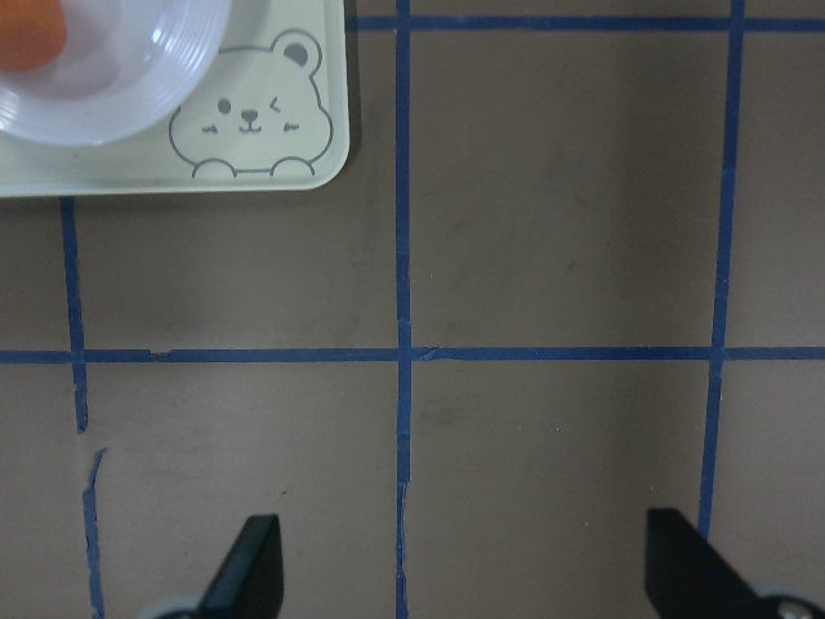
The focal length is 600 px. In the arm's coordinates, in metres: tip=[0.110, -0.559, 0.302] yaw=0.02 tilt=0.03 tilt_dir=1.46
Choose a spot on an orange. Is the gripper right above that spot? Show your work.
Orange: at (32, 25)
Spot straight below the gripper: (431, 362)
Gap right in the picture ≈ -0.258 m
Gap up in the picture ≈ 0.232 m
Picture right, in the arm's axes = (cos(yaw), sin(yaw)) = (cos(0.02), sin(0.02)) = (1.000, 0.020)
Picture up, in the arm's axes = (-sin(yaw), cos(yaw)) = (-0.020, 1.000)
Move = gap right × picture right + gap up × picture up = -0.258 × (1.000, 0.020) + 0.232 × (-0.020, 1.000) = (-0.263, 0.227) m
New position = tip + move = (0.110, -0.559) + (-0.263, 0.227) = (-0.153, -0.332) m
Distance to move = √((-0.263)² + 0.227²) = 0.347 m
Lined up (within 0.02 m)? 0.347 ≥ 0.02, so no
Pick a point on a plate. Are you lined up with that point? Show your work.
Plate: at (135, 57)
Spot straight below the gripper: (431, 362)
Gap right in the picture ≈ -0.206 m
Gap up in the picture ≈ 0.221 m
Picture right, in the arm's axes = (cos(yaw), sin(yaw)) = (cos(0.02), sin(0.02)) = (1.000, 0.020)
Picture up, in the arm's axes = (-sin(yaw), cos(yaw)) = (-0.020, 1.000)
Move = gap right × picture right + gap up × picture up = -0.206 × (1.000, 0.020) + 0.221 × (-0.020, 1.000) = (-0.210, 0.217) m
New position = tip + move = (0.110, -0.559) + (-0.210, 0.217) = (-0.100, -0.342) m
Distance to move = √((-0.210)² + 0.217²) = 0.302 m
Lined up (within 0.02 m)? 0.302 ≥ 0.02, so no
